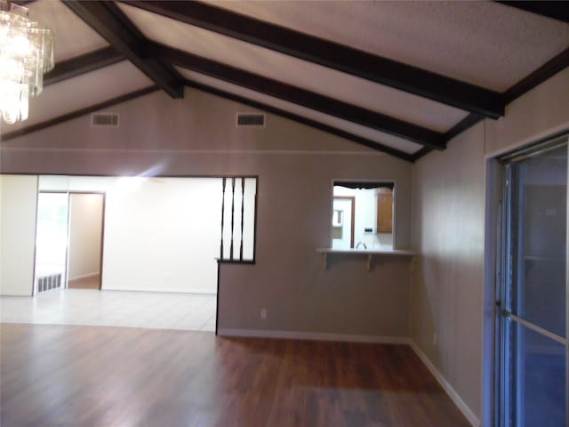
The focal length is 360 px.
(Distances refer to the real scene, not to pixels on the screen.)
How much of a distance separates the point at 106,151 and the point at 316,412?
4.17 m

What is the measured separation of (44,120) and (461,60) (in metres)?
5.14

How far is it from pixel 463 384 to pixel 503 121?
2.05 metres

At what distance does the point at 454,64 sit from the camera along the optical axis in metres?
2.19

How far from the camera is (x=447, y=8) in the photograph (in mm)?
1705

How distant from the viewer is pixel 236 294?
472cm

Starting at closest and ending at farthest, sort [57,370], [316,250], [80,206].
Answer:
[57,370] → [316,250] → [80,206]

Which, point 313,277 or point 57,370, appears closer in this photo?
point 57,370

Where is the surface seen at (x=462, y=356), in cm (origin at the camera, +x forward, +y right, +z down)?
(292, 145, 116)

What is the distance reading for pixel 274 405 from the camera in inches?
114

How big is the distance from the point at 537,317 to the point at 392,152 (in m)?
2.75

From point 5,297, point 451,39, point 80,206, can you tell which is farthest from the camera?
point 80,206

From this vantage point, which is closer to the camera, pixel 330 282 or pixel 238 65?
pixel 238 65

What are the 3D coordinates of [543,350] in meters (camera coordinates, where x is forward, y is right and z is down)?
(2.12, 1.53, 0.81)

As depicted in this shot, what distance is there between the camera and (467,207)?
115 inches

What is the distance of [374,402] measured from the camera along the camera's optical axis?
299 centimetres

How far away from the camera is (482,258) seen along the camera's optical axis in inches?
104

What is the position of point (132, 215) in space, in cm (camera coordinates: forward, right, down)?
(783, -331, 5)

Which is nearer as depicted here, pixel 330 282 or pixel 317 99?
pixel 317 99

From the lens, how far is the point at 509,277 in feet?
8.28

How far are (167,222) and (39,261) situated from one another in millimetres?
3019

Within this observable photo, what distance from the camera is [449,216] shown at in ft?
10.9

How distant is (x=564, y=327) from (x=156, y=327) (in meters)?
4.57
